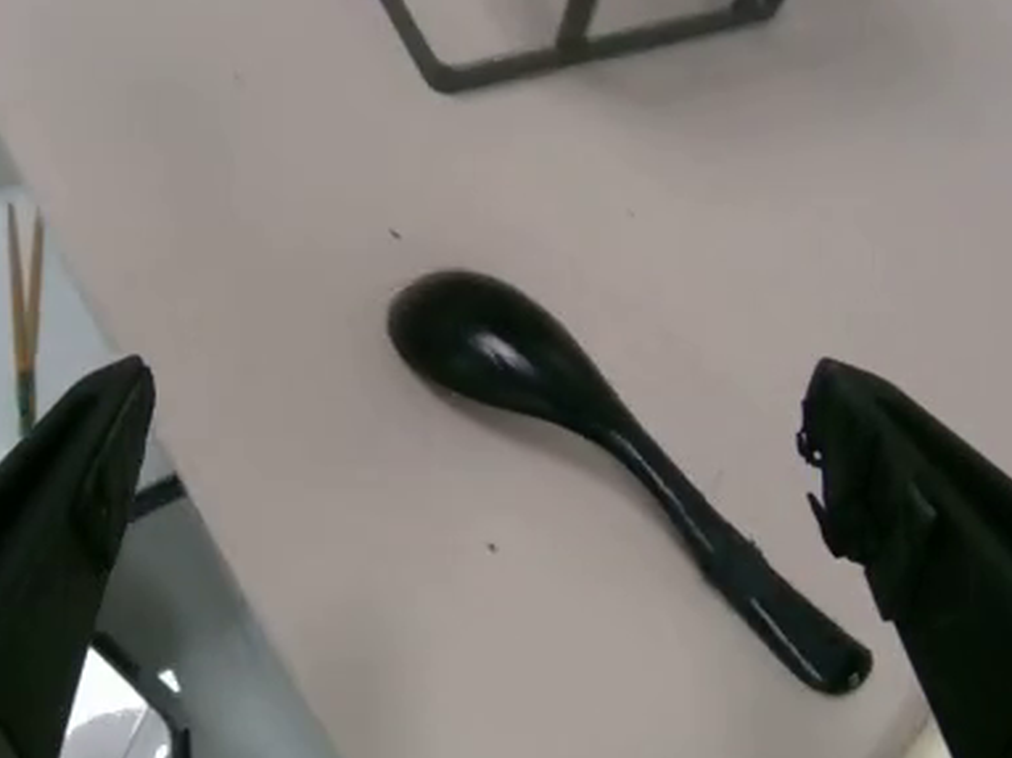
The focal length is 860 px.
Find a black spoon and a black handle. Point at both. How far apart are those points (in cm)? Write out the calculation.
Black spoon: at (487, 344), depth ≈ 23.9 cm
Black handle: at (809, 643), depth ≈ 23.3 cm
Offset in the image plane ≈ 12.0 cm
Depth offset = 23.9 - 23.3 = 0.6 cm
Distance = sqrt(offset in the image plane^2 + depth offset^2) = sqrt(12.0^2 + 0.6^2) = 12.0 cm
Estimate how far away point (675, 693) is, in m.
0.232
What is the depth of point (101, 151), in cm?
26.9
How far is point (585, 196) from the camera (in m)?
0.290
